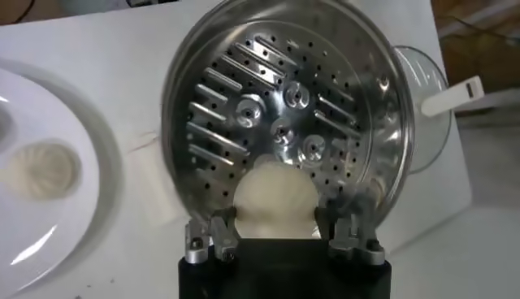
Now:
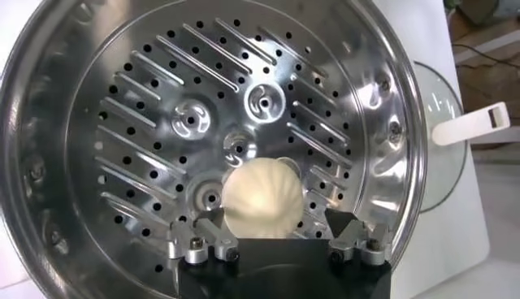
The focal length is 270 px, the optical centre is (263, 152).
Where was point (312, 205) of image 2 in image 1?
[335, 168]
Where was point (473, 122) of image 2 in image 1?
[454, 95]
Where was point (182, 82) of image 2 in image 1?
[240, 86]
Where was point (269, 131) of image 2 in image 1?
[301, 117]
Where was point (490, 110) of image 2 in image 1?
[467, 84]
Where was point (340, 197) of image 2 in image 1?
[354, 161]
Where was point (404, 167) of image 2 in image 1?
[399, 136]
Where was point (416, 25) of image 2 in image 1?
[404, 14]
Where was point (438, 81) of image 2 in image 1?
[425, 60]
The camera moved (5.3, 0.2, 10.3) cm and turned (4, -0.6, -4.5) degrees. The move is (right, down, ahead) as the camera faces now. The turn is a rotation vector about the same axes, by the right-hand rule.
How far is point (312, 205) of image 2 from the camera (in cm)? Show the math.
In image 1: (335, 168)
Lens distortion: small
Without the rotation = (335, 168) rotated by (-4, 0.6, 4.5) degrees = (336, 193)
Parallax in x = 336 - 312 = 24 px
Pixels from centre = 336 - 263 = 73 px
Depth = (focal length * move right - pixels from centre * move ahead) / parallax = (270 * 5.3 - 73 * 10.3) / 24 = (1431 - 751.9) / 24 = 679.1 / 24 = 28.3 cm
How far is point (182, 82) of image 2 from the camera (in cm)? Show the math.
In image 1: (240, 86)
Lens distortion: small
Without the rotation = (240, 86) rotated by (-4, 0.6, 4.5) degrees = (248, 104)
Parallax in x = 248 - 182 = 66 px
Pixels from centre = 248 - 263 = -15 px
Depth = (focal length * move right - pixels from centre * move ahead) / parallax = (270 * 5.3 - (-15) * 10.3) / 66 = (1431 - (-154.5)) / 66 = 1585.5 / 66 = 24.0 cm
